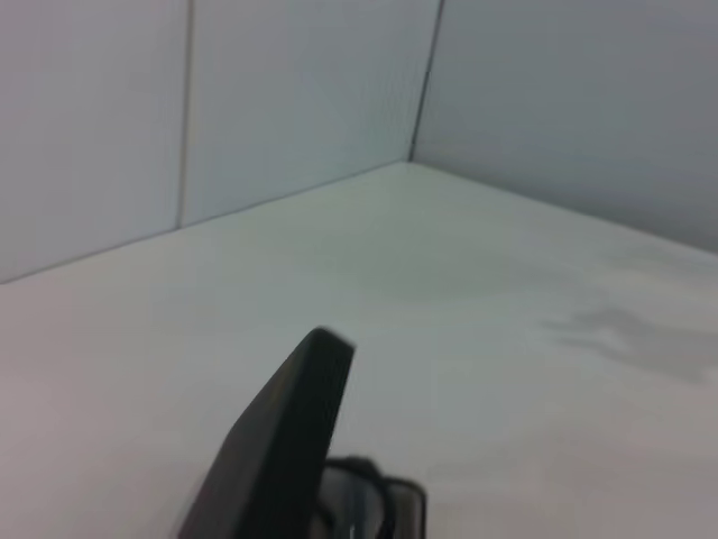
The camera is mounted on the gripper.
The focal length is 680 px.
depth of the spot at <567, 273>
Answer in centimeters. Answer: The distance from the camera to the spot at <567, 273> is 57.0 centimeters.
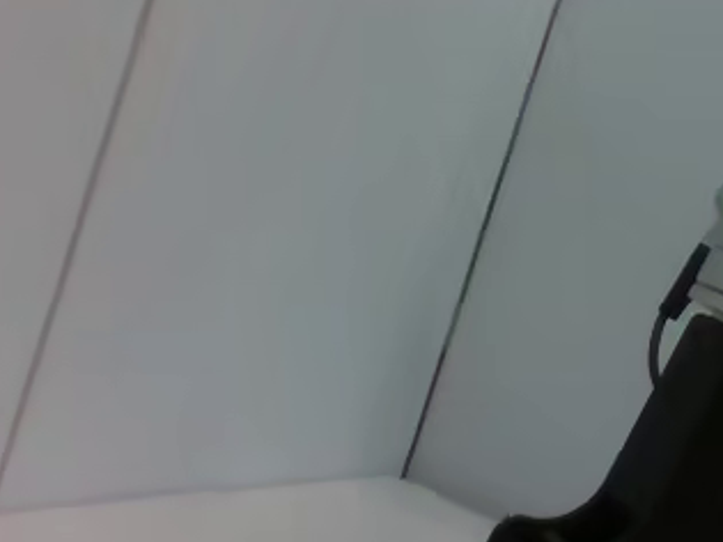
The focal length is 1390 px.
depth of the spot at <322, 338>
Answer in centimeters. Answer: The distance from the camera to the spot at <322, 338> is 86.2 centimeters.
